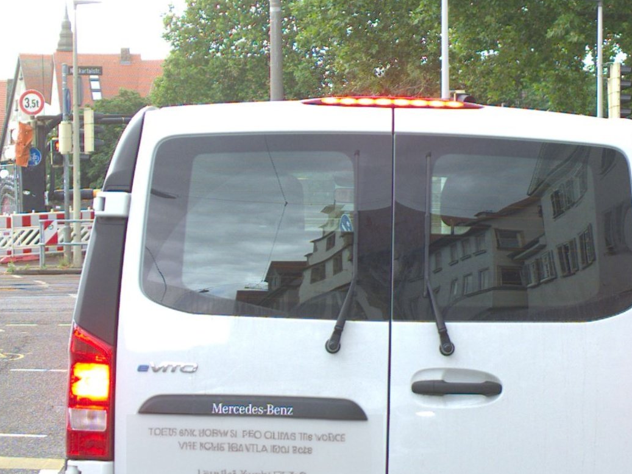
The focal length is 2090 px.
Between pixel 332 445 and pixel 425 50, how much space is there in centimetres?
4307

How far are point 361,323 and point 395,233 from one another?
271 mm

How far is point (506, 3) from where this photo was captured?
44814 mm

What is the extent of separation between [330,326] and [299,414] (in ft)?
0.83

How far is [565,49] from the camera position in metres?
52.6

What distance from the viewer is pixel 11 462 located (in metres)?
12.5

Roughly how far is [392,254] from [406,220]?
124 mm

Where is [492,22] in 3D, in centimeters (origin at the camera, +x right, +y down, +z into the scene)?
(378, -455, 4472)

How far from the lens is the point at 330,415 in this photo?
5.66 metres

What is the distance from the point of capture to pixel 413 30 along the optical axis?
48.5 m

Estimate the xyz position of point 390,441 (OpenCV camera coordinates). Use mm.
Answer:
(205, 556, 5707)

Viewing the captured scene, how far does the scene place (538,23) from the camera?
5084 centimetres

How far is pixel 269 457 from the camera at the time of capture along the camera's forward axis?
566 cm

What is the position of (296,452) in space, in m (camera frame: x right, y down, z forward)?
(-0.05, 0.58, 5.67)

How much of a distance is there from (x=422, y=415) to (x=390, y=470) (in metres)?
0.19

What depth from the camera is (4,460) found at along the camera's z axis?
12.6 metres

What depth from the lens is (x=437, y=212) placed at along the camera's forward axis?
18.6ft

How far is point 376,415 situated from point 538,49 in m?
46.5
